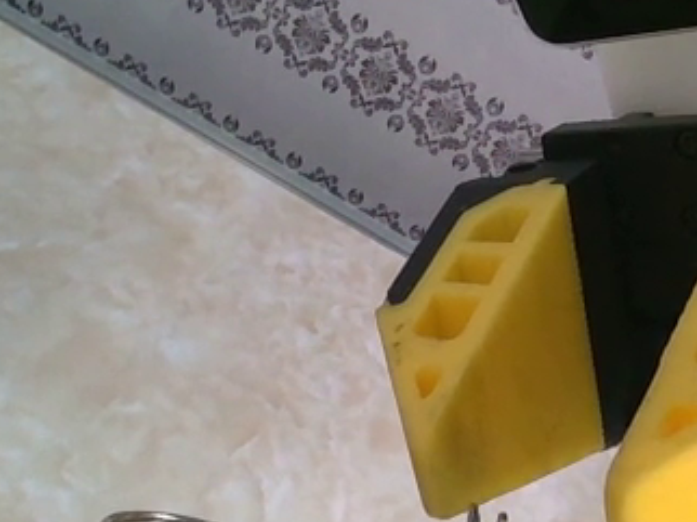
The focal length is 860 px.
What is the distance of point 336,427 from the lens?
1.624 ft

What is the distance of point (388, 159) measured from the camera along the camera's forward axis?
27.78 inches

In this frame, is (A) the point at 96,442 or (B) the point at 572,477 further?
(B) the point at 572,477

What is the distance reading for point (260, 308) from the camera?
1.776ft

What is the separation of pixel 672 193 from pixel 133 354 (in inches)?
14.51

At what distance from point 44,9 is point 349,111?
0.263 meters

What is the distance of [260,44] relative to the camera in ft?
2.267

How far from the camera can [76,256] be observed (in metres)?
0.513

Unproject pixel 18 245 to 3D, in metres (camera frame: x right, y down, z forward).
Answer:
(-0.181, -0.007, 0.501)

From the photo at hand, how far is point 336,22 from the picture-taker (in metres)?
0.660

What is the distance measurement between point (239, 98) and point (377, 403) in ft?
1.036

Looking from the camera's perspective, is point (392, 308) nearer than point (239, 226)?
Yes

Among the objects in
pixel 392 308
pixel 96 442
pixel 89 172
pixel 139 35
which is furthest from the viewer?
pixel 139 35

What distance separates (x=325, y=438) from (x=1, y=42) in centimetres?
36.5

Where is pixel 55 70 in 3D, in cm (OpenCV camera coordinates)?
(-20.1, -13.1, 63.1)

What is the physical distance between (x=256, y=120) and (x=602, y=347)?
587mm

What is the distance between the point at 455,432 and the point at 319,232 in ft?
1.623

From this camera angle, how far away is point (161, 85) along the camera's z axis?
2.425 feet

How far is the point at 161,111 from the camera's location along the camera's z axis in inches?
26.21

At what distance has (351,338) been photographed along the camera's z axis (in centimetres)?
55.4

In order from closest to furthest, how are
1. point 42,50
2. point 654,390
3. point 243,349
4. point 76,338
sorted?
point 654,390 < point 76,338 < point 243,349 < point 42,50

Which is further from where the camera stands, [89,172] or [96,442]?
[89,172]

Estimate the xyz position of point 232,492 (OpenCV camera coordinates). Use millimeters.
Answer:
(-57, 118, 437)
